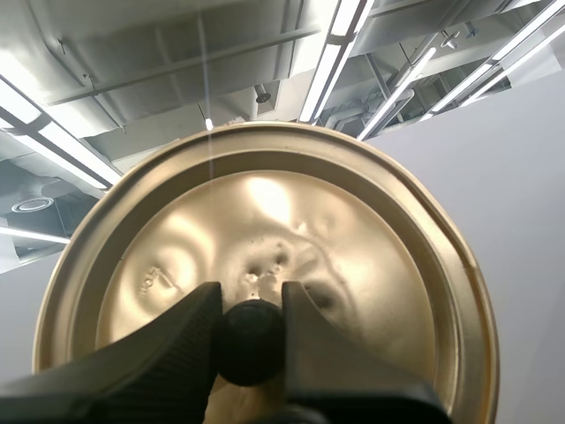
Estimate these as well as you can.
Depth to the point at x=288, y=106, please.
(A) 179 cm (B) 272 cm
B
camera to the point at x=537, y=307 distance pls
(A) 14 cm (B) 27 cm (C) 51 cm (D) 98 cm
C
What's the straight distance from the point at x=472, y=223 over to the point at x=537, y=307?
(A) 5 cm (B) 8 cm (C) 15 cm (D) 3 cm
C
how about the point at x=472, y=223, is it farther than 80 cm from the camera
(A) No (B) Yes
A
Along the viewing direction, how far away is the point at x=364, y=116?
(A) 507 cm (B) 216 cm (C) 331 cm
C
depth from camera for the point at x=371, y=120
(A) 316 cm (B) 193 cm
A
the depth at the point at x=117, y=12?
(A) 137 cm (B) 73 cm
A
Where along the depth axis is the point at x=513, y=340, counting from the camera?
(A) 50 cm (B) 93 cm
A
